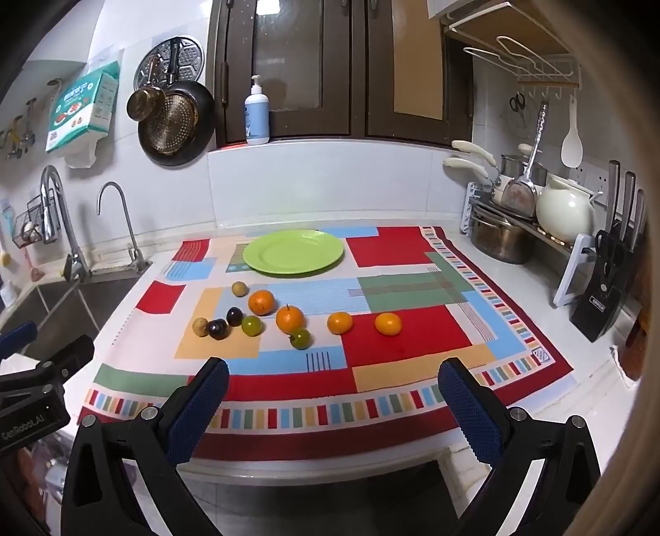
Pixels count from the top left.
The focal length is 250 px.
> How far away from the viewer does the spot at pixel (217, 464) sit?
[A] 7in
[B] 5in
[A] 7in
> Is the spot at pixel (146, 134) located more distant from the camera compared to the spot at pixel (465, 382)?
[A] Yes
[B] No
[A] Yes
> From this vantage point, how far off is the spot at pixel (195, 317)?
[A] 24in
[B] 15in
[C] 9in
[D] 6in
[B] 15in
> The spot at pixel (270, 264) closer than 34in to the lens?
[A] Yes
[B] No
[A] Yes
